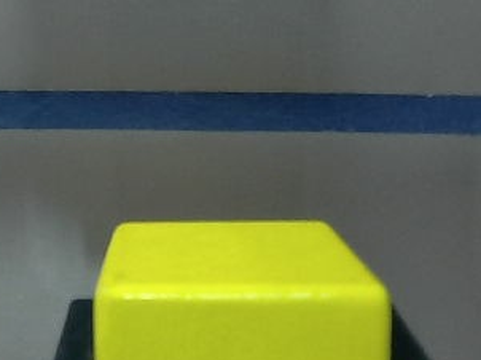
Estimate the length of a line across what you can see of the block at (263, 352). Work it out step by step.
Actual span ≈ 5.2 cm
Endpoints: (94, 352), (389, 352)
Apparent span = 389 - 94 = 295 px
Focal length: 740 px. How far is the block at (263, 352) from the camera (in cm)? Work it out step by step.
Depth = focal length * actual span / apparent span = 740 * 5.2 / 295 = 13.0 cm
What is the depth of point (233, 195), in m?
0.21
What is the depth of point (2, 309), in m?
0.21
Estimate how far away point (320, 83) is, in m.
0.21
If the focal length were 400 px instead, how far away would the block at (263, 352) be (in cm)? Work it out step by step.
Depth = focal length * actual span / apparent span = 400 * 5.2 / 295 = 7.1 cm
